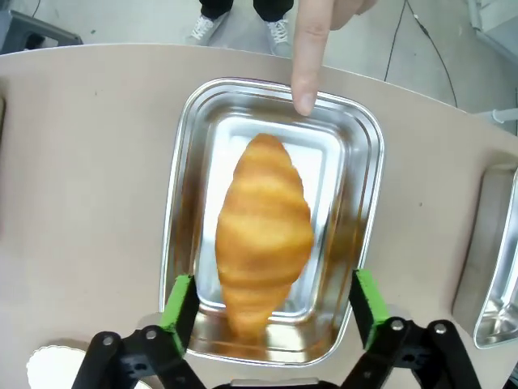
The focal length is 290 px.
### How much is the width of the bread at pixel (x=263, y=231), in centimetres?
My estimate is 6.3 centimetres.

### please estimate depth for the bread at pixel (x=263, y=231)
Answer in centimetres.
Depth: 17.2 centimetres.

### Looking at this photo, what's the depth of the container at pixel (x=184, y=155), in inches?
Close to 6.8 inches.

